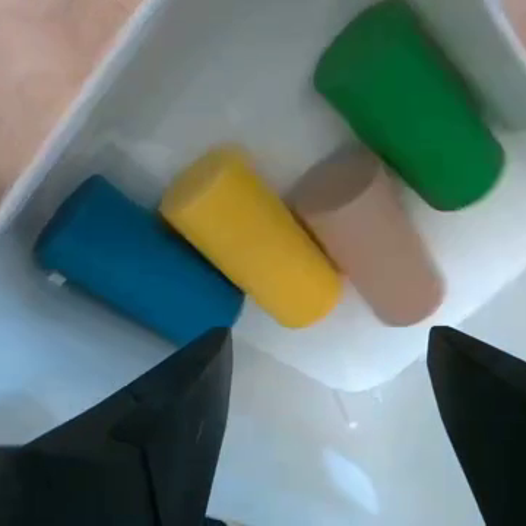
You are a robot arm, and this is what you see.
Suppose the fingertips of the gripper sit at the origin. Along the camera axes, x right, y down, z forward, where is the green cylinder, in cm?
[1.9, -7.1, 2.1]
